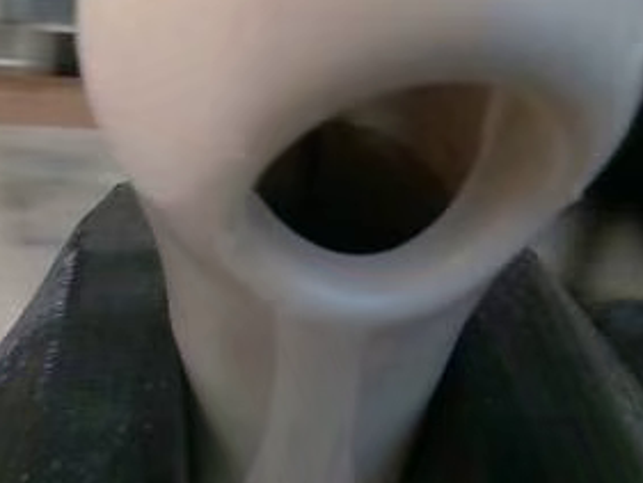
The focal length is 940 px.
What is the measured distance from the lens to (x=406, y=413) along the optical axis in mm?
69

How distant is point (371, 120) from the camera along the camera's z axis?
6.1 cm

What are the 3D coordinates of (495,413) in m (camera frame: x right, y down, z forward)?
(0.012, 0.012, 0.068)

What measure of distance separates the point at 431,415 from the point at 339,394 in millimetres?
12

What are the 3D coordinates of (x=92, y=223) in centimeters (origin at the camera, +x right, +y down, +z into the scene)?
(-1.9, -0.1, 7.6)

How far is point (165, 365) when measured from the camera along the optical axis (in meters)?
0.07

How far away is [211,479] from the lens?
7.6 centimetres

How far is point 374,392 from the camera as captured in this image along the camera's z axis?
0.213ft

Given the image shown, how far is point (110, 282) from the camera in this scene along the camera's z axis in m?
0.07

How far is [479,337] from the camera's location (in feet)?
0.23

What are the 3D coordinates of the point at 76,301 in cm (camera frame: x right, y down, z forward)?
(-1.8, 0.4, 6.8)

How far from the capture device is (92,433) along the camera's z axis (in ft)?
0.20

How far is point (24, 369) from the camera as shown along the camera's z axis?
64 millimetres
